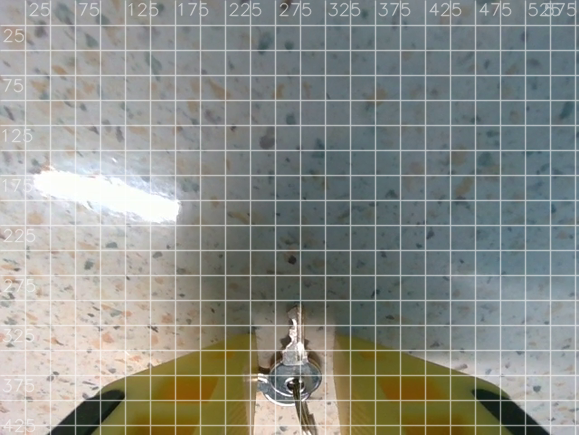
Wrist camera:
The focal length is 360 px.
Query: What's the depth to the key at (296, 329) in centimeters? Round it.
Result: 9 cm.
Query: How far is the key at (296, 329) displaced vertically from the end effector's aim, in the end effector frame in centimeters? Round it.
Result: Up 1 cm.
